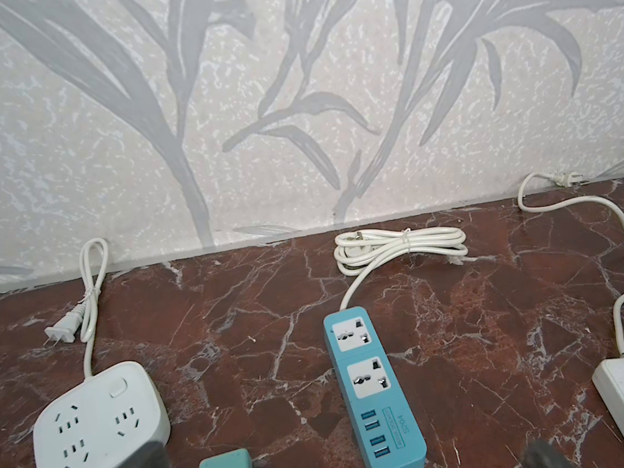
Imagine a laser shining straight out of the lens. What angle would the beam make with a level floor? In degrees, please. 38 deg
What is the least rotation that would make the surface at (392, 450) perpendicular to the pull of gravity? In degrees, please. 2 deg
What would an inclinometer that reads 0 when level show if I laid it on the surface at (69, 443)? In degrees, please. 0 deg
